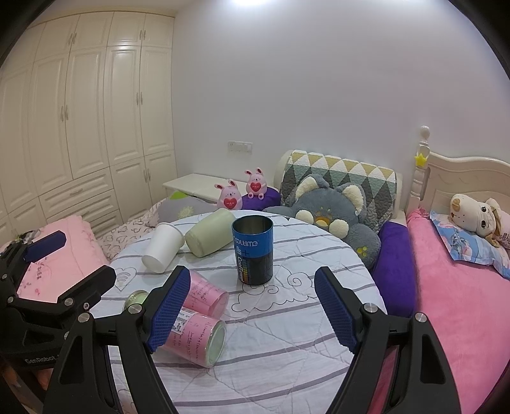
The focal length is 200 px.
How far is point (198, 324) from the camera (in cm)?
19.4
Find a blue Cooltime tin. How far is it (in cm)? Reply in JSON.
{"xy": [252, 250], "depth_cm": 29.5}
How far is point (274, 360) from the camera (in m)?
0.204
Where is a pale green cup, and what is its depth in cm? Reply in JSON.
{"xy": [209, 232], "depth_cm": 39.1}
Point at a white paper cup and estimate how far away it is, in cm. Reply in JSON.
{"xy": [163, 247], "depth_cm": 35.2}
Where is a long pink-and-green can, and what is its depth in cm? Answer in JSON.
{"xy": [194, 339], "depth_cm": 17.9}
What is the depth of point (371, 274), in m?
0.642
